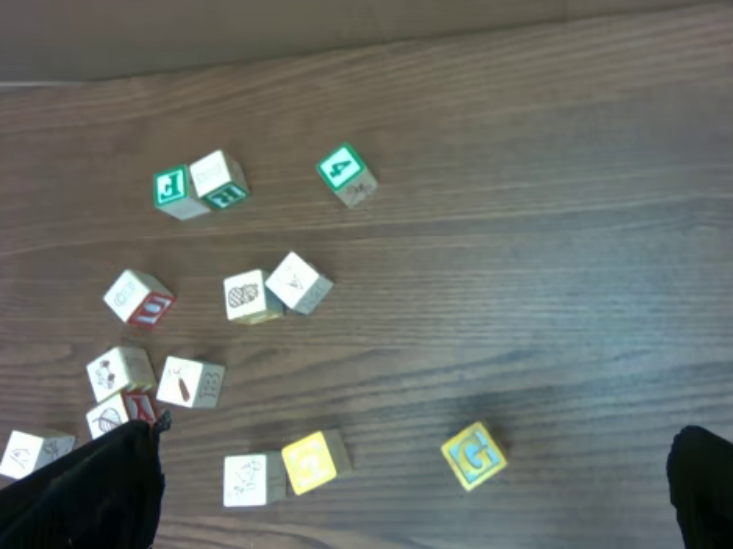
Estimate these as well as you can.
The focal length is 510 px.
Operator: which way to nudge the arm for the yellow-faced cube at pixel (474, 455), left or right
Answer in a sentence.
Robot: From the hand's current position, the yellow-faced cube at pixel (474, 455) is to the right.
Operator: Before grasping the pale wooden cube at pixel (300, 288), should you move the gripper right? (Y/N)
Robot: N
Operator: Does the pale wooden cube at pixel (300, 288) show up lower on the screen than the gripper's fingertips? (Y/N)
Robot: N.
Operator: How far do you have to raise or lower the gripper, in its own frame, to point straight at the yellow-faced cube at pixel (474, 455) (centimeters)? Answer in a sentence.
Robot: The TCP, moving up or down in the gripper's frame to center on the yellow-faced cube at pixel (474, 455), needs to go 15.4 centimeters down.
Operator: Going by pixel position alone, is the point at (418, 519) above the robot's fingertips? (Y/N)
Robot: N.
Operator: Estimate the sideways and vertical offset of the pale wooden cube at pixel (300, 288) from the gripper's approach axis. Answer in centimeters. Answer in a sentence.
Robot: The in-plane displacement from the gripper axis to the pale wooden cube at pixel (300, 288) amounts to 8.9 centimeters left and 8.9 centimeters down.
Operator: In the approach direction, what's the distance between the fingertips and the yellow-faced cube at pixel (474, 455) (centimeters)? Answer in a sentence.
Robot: The along-axis distance from the fingertips to the yellow-faced cube at pixel (474, 455) works out to 15.3 centimeters.
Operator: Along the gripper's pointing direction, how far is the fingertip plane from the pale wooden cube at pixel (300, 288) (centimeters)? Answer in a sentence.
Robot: Measured along the approach axis, the fingertips are short of the pale wooden cube at pixel (300, 288) by 24.0 centimeters.
